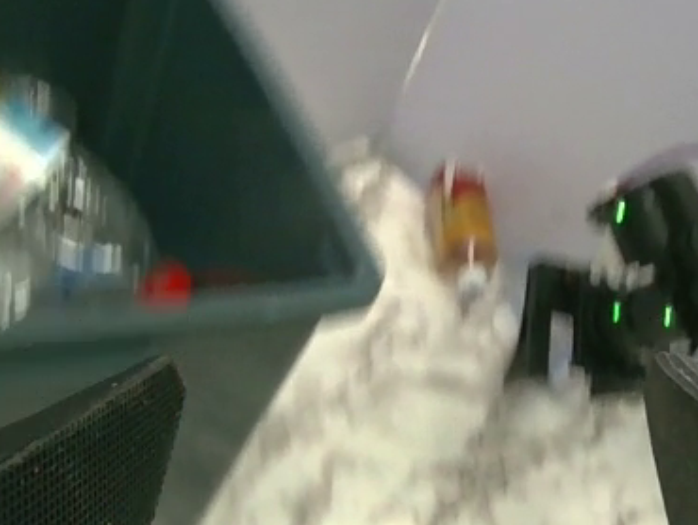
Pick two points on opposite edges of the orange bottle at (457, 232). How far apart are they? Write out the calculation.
Physical size ≈ 6.8 cm
Edges: (431, 237), (490, 226)
Size in pixels = √((490 − 431)² + (237 − 226)²) = 60 px
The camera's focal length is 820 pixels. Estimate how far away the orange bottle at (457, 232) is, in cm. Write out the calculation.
Distance = focal length × physical size / size in pixels = 820 × 6.8 / 60 = 92.9 cm
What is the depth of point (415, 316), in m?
0.853
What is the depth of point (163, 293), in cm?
44.6
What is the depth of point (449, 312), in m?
0.880
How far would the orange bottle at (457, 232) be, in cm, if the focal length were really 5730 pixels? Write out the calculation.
Distance = focal length × physical size / size in pixels = 5730 × 6.8 / 60 = 649.4 cm
